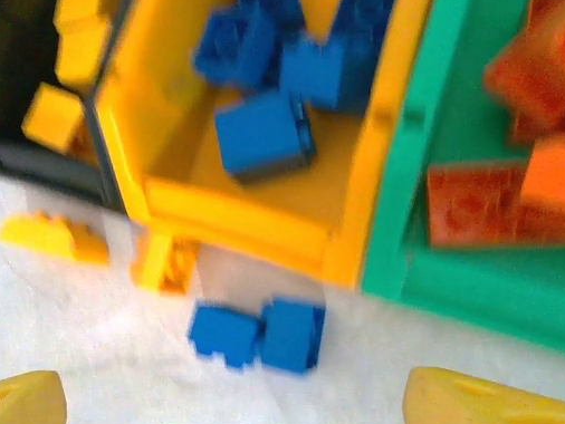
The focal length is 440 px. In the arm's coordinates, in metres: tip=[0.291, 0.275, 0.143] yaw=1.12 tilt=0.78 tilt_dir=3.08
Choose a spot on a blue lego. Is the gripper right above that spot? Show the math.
Blue lego: at (256, 334)
Where the gripper would land: (328, 362)
Error right in the image: about -0.026 m
Error up in the image: about 0.013 m
Image right, in the arm's axes = (cos(yaw), sin(yaw)) = (cos(1.12), sin(1.12)) = (0.436, 0.900)
Image up, in the arm's axes = (-sin(yaw), cos(yaw)) = (-0.900, 0.436)
Move = error right * image right + error up * image up = -0.026 * (0.436, 0.900) + 0.013 * (-0.900, 0.436) = (-0.023, -0.018) m
Goal = tip + move = (0.291, 0.275) + (-0.023, -0.018) = (0.268, 0.257) m
Distance to move = sqrt((-0.023)^2 + (-0.018)^2) = 0.029 m
Lined up (within 0.02 m)? 0.029 >= 0.02, so no
